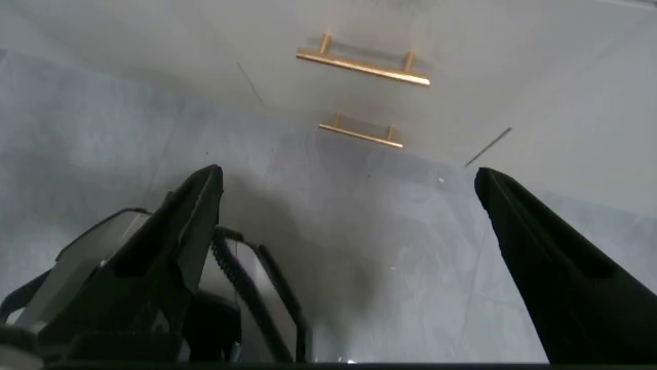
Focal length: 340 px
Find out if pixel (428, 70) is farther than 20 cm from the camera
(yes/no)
Yes
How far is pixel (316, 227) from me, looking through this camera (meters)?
Pixel (316, 227) appears at a camera distance of 0.742 m.
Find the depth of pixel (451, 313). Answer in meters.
In camera coordinates, pixel (451, 313) has a depth of 0.679 m.
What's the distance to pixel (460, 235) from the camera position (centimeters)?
The z-distance from the camera to pixel (460, 235) is 70.9 cm.
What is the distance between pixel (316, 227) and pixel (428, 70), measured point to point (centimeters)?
The straight-line distance between pixel (316, 227) and pixel (428, 70) is 44.8 cm.
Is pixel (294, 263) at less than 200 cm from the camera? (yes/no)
Yes
